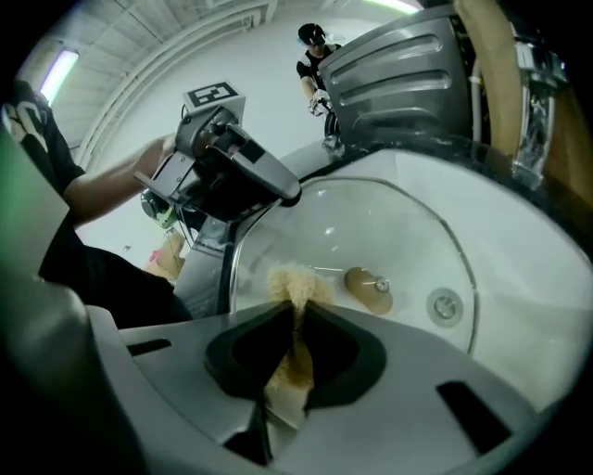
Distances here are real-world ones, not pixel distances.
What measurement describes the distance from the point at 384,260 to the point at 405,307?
7.7cm

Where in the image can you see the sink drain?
(445, 307)

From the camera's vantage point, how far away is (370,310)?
15.5 centimetres

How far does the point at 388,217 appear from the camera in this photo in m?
0.221

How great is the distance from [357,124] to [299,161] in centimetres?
38.4

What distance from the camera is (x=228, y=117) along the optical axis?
0.106 meters

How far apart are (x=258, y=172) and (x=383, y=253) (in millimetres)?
212

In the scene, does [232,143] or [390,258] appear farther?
[390,258]

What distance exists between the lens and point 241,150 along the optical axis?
111 millimetres

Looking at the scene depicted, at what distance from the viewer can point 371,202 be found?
0.229 meters

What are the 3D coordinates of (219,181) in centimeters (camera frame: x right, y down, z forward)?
(-8.9, -6.2, 14.1)

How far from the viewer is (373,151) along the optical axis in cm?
20.8

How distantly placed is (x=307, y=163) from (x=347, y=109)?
43.3 centimetres

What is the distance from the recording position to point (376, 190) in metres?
0.229

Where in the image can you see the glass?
(371, 224)

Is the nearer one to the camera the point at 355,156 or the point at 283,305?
the point at 283,305

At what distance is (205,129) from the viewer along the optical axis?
0.327 ft

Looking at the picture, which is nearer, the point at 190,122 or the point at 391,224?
the point at 190,122

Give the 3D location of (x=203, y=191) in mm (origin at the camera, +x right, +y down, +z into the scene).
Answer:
(-106, -49, 136)
